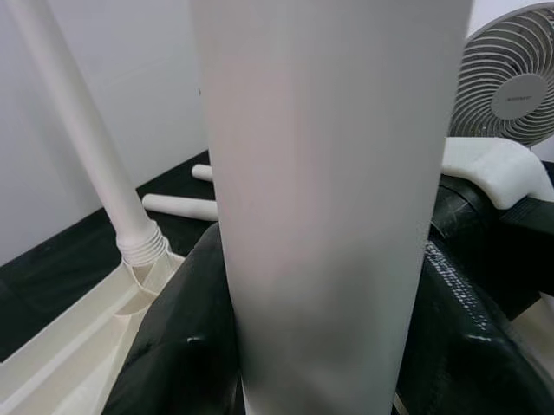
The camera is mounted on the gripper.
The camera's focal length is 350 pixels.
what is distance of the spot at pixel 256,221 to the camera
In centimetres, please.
roughly 5.4cm
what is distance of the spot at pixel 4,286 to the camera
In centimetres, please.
roughly 45.1cm
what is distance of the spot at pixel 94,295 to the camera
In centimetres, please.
roughly 34.7cm
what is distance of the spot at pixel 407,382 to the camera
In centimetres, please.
roughly 6.5cm
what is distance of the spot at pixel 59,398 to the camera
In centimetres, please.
roughly 30.1cm
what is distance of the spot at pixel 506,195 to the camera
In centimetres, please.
roughly 9.3cm
